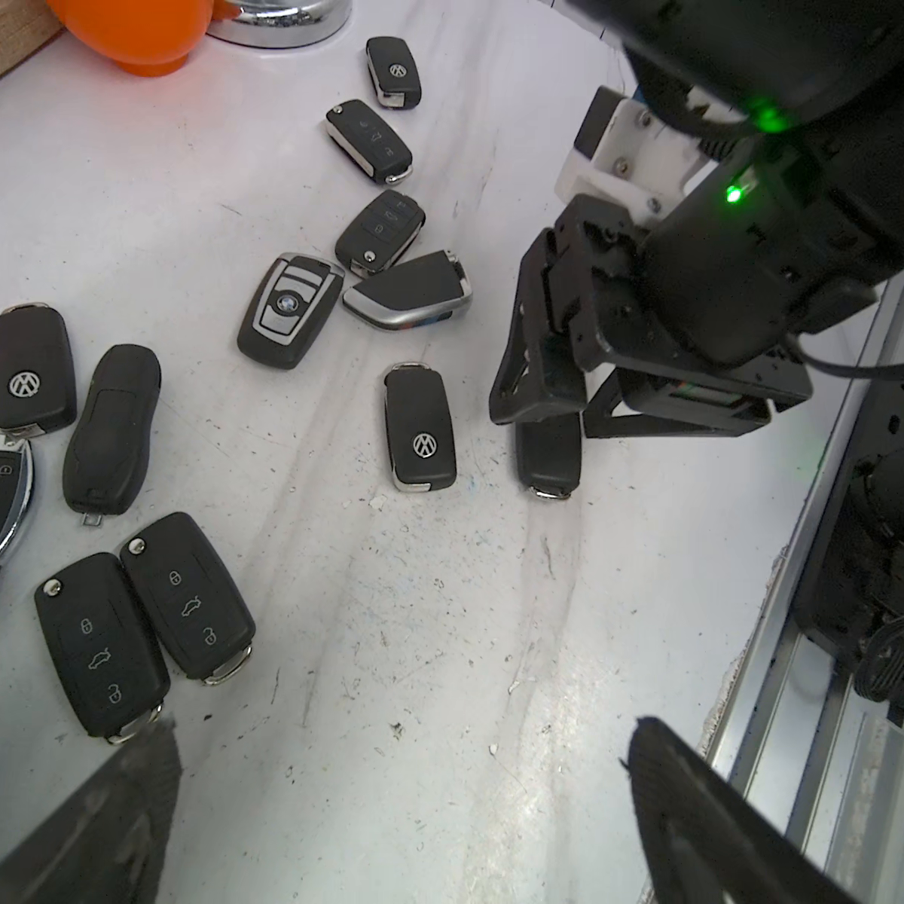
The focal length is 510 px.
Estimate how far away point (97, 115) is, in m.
0.32
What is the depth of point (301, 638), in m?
0.22
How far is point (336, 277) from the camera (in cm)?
28.8
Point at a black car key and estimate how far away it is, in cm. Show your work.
Position in the image: (181, 581)
Endpoints: (150, 525), (231, 675)
Size in pixels = √((231 − 150)² + (675 − 525)²) = 170 px
Physical size ≈ 6.8 cm
Depth = focal length × physical size ÷ size in pixels = 510 × 6.8 ÷ 170 = 20.4 cm
